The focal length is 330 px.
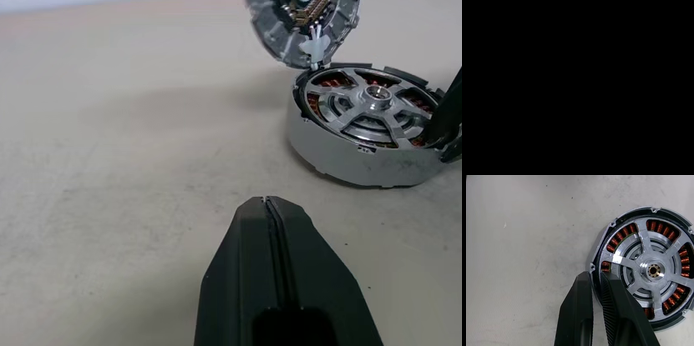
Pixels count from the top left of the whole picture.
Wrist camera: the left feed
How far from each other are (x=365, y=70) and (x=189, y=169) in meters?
0.126

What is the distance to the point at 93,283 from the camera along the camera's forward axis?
131 millimetres

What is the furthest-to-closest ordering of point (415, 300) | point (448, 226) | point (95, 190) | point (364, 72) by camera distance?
point (364, 72)
point (95, 190)
point (448, 226)
point (415, 300)

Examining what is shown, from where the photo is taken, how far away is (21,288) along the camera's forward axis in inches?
5.14

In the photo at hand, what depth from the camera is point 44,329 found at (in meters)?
0.117

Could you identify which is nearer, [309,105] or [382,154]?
[382,154]

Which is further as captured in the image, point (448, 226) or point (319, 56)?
point (319, 56)

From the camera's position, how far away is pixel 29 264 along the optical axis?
140 mm

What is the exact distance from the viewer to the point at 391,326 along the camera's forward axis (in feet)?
0.368

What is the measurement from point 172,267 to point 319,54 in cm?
16.5

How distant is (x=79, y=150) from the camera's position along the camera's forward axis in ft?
0.688

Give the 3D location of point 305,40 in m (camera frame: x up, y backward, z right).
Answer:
(0.086, -0.213, 0.049)

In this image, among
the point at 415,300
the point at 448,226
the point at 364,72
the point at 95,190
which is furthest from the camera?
the point at 364,72

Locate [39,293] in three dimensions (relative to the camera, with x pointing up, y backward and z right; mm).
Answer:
(-47, -128, -75)

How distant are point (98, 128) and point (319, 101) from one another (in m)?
0.148

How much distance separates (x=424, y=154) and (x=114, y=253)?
0.497 ft

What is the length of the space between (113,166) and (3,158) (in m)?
0.074

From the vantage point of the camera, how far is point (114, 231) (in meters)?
0.153

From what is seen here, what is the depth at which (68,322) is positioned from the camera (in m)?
0.118

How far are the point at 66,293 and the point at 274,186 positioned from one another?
0.105 metres

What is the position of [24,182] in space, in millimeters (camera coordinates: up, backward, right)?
(-6, -186, -116)

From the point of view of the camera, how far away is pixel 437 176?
175 millimetres

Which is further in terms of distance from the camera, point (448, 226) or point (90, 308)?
point (448, 226)
